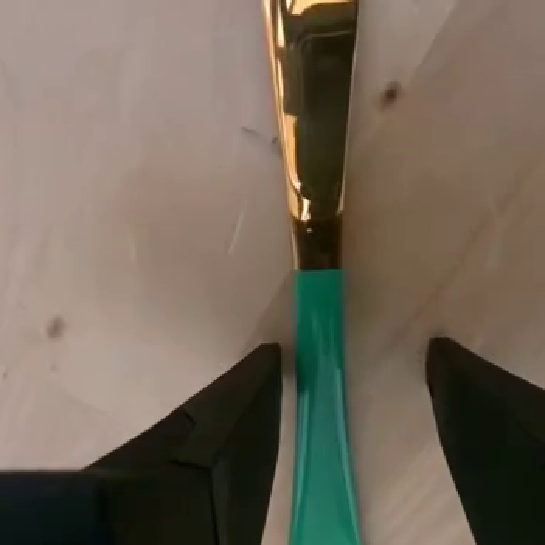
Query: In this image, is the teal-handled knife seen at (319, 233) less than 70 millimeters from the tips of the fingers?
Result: Yes
